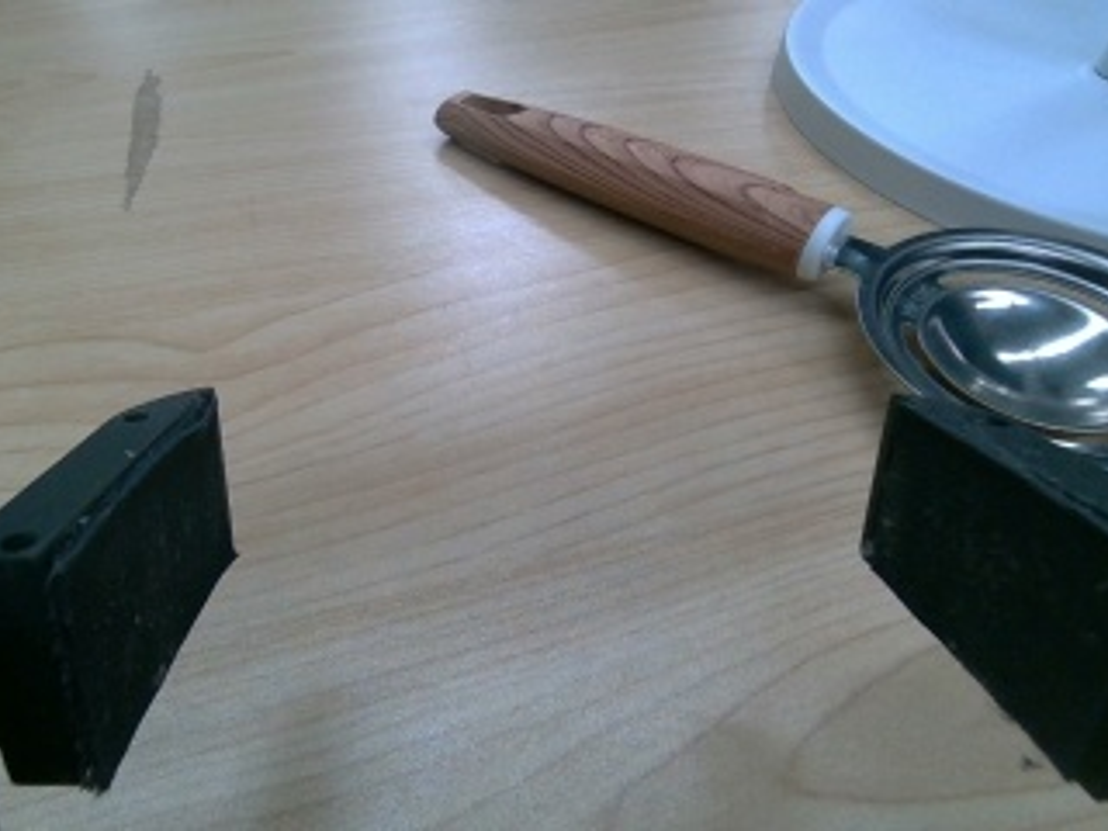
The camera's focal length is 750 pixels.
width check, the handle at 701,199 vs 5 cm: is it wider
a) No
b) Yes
a
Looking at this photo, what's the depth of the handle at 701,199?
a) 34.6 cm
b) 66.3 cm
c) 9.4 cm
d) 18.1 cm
d
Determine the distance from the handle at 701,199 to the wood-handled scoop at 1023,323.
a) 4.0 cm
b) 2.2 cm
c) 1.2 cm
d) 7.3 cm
d
